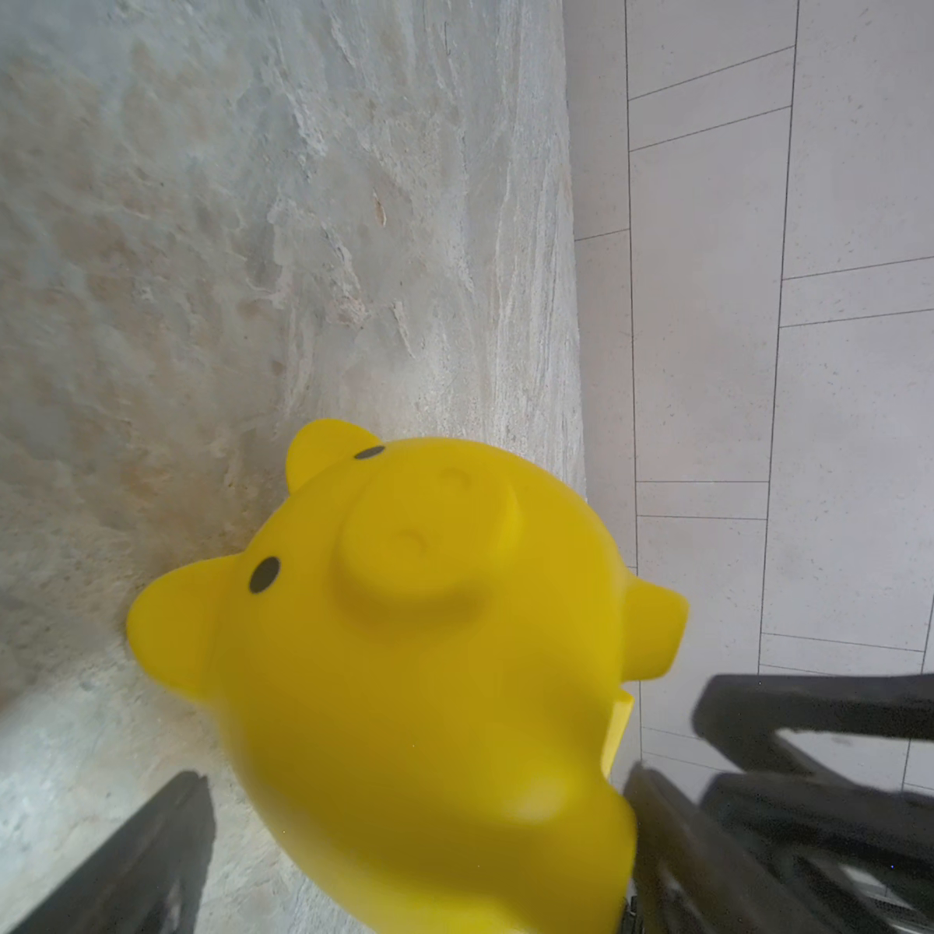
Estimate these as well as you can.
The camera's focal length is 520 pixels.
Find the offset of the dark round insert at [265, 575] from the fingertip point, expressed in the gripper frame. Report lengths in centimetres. left 3.1, then up 2.6, then forward 2.4
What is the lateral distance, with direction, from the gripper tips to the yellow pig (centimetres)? left 0.2
